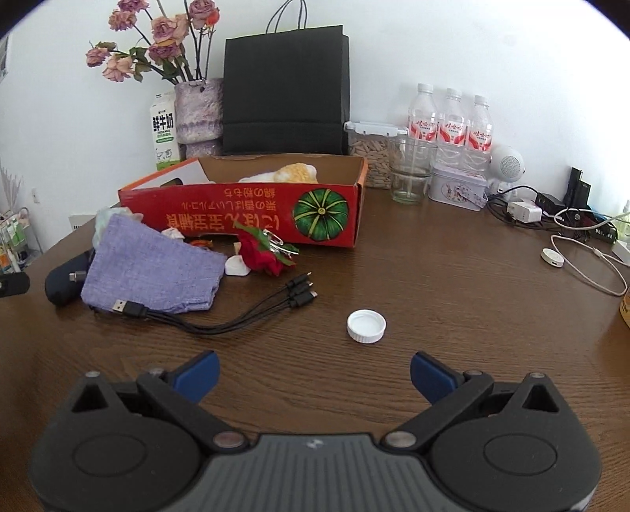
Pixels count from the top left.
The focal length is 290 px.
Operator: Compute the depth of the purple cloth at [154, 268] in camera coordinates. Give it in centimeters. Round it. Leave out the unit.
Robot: 26
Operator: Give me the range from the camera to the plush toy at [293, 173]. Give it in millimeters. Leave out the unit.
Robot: 348
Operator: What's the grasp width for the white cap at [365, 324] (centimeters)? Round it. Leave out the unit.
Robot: 3
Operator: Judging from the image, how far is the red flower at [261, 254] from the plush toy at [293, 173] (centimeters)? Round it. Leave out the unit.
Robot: 14
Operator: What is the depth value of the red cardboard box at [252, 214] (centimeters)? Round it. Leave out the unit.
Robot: 32
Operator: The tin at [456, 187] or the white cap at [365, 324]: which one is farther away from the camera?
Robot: tin
